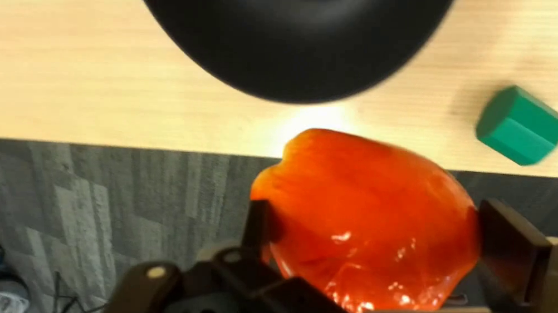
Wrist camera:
How much jaw opening does the green cube require? Give it in millimetres. Number only.
=> 54
For this image, determine the depth of the apple. Give it in millimetres. Number only.
=> 136
